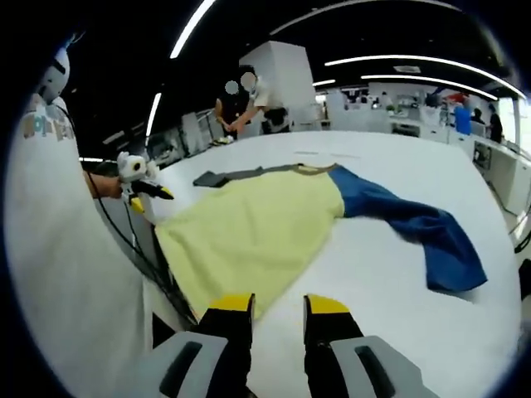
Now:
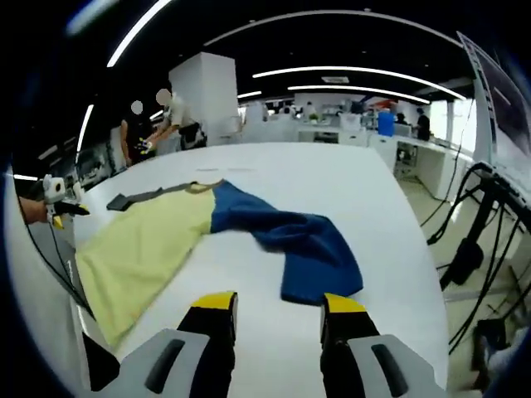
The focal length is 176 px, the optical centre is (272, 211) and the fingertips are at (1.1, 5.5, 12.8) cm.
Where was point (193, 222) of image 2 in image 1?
[325, 204]
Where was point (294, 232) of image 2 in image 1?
[431, 224]
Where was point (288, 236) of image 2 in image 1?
[428, 228]
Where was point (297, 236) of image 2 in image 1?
[435, 228]
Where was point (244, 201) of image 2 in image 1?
[369, 188]
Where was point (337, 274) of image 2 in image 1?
[463, 268]
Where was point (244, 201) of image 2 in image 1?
[368, 187]
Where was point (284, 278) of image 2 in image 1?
[427, 269]
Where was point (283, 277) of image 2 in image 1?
[426, 267]
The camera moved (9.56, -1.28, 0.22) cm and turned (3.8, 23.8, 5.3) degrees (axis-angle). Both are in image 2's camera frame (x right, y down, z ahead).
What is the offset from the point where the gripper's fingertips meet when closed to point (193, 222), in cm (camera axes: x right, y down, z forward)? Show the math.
Same point in image 1: (325, 204)
Lens distortion: too large to triangulate
Depth by eye ≈ 27.0 cm
Right of the camera ≈ -13.1 cm
Down from the camera ≈ 1.9 cm
From the fingertips = (right, down, depth) - fingertips = (-13.1, 1.9, 27.0) - (1.1, 5.5, 12.8) = (-14.2, -3.6, 14.2) cm
Between the fingers? no
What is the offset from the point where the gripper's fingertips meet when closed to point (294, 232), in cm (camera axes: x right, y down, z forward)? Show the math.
Same point in image 1: (431, 224)
Lens distortion: too large to triangulate
Depth by eye ≈ 23.1 cm
Right of the camera = (x - centre x) × depth / focal length = (294 - 272) × 23.1 / 176 = 2.9 cm
Down from the camera = (y - centre y) × depth / focal length = (232 - 211) × 23.1 / 176 = 2.8 cm
From the fingertips = (right, down, depth) - fingertips = (2.9, 2.8, 23.1) - (1.1, 5.5, 12.8) = (1.8, -2.7, 10.3) cm
Between the fingers? no
